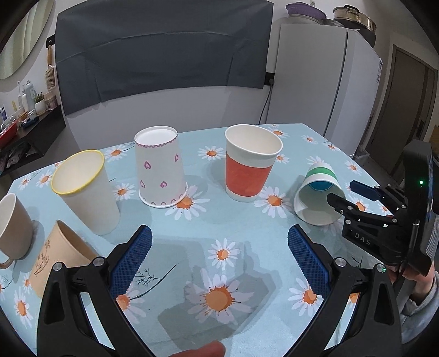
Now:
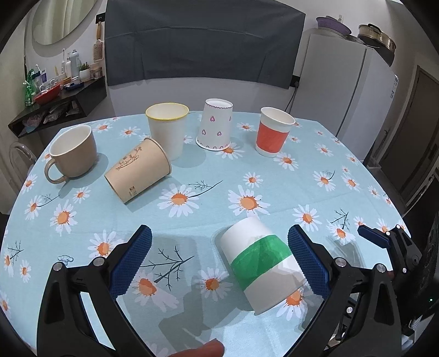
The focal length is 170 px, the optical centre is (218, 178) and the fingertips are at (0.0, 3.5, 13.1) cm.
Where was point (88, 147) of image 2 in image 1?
[17, 226]
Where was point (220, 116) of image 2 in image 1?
[160, 158]
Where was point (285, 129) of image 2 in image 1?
[266, 162]
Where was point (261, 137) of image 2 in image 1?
[231, 176]
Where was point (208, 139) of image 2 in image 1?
[151, 193]
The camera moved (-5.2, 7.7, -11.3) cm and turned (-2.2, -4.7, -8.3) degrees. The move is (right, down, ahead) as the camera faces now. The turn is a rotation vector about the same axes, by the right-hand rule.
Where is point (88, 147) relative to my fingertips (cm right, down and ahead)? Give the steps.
In image 1: (17, 226)
Lens distortion: too large to triangulate
Depth by eye ~ 22.7 cm
Right of the camera ~ -22.8 cm
Down from the camera ~ -5.4 cm
Offset = (right, down, depth) - fingertips = (-22.8, -5.4, 22.7) - (0.0, 3.5, 13.1) = (-22.8, -8.9, 9.6) cm
Between the fingers? no
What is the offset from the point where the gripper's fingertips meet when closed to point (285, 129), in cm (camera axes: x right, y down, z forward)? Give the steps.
In image 1: (266, 162)
Lens distortion: too large to triangulate
Depth by eye ~ 29.3 cm
Right of the camera ~ 12.6 cm
Down from the camera ~ -9.3 cm
Offset = (right, down, depth) - fingertips = (12.6, -9.3, 29.3) - (0.0, 3.5, 13.1) = (12.6, -12.8, 16.2) cm
Between the fingers? no
